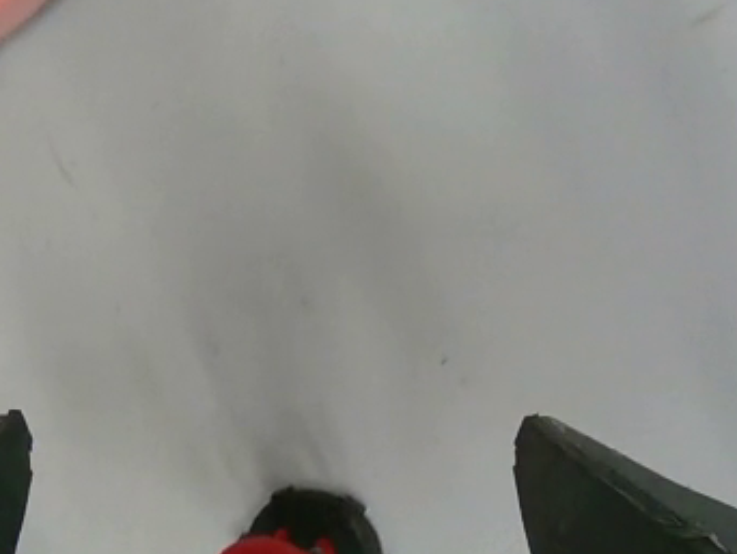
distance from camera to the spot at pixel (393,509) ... 0.314 m
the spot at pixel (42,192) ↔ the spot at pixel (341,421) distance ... 0.150 m
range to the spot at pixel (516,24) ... 0.301 m
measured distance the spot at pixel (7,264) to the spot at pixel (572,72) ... 0.227 m
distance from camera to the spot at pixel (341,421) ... 0.316 m
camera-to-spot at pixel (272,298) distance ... 0.317 m
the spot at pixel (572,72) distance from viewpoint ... 0.299 m
